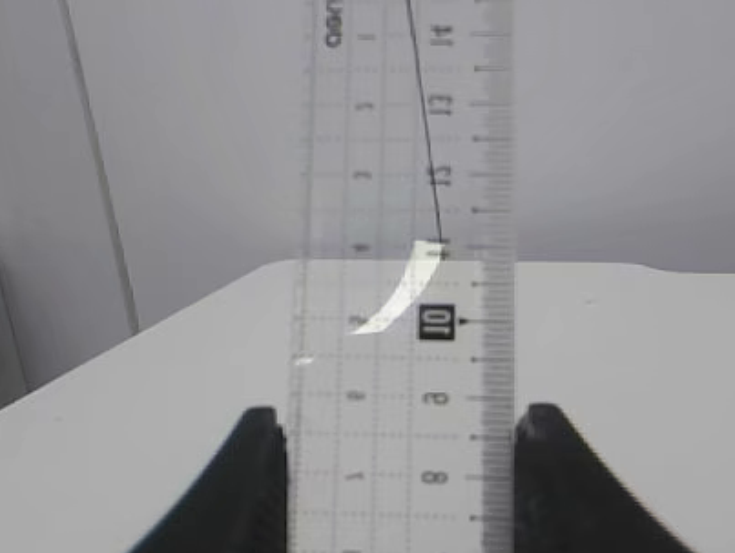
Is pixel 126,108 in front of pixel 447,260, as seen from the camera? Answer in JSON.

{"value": false}

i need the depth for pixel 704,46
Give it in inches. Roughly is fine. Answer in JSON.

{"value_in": 32}

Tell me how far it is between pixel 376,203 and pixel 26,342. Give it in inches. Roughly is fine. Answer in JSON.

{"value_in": 57}

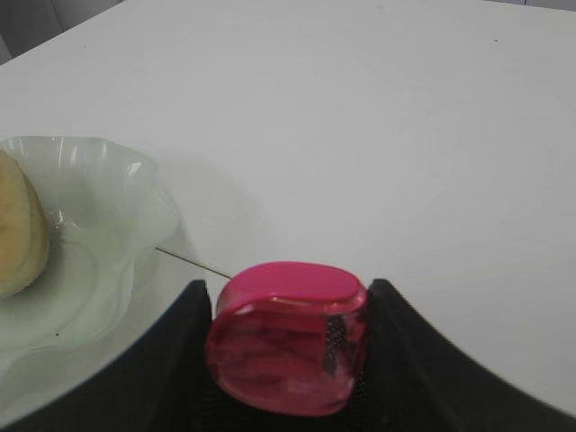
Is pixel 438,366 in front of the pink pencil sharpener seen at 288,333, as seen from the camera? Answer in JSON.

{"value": true}

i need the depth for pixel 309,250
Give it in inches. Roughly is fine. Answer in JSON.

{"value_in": 13}

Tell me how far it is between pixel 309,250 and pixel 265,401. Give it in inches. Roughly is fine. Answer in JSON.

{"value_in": 9}

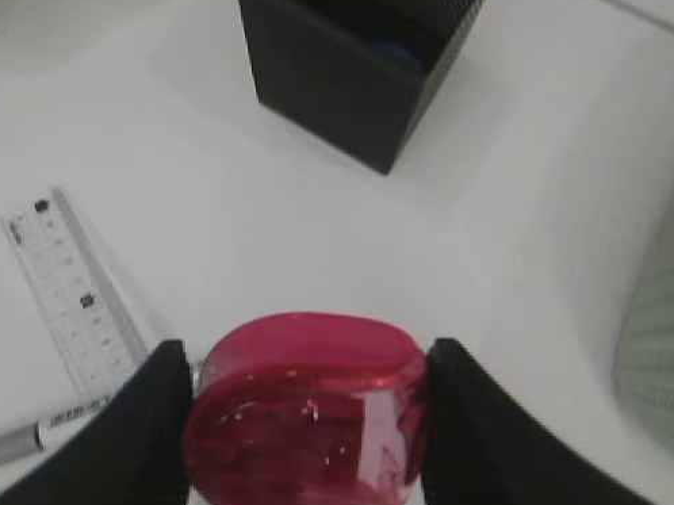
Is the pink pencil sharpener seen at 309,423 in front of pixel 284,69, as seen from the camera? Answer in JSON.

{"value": true}

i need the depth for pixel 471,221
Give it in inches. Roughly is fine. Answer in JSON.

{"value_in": 12}

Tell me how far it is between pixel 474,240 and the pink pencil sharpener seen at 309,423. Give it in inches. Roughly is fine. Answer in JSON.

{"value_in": 8}

